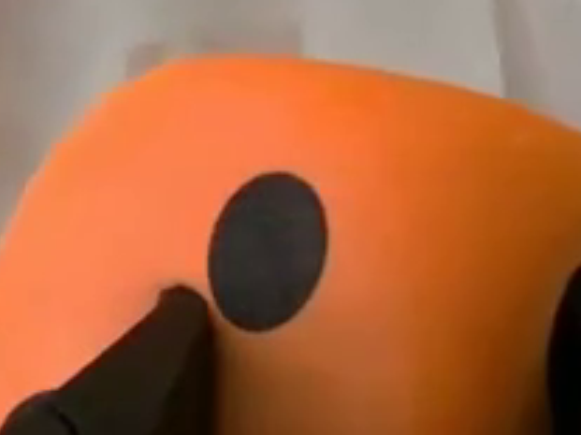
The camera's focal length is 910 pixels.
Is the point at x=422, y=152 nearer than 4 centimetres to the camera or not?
no

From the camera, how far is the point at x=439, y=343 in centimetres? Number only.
8.8

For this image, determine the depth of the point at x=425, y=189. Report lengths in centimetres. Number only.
9.2

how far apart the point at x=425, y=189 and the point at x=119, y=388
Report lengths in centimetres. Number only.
3.6

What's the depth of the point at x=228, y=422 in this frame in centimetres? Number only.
9.4

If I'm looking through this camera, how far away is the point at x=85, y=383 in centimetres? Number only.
7.9

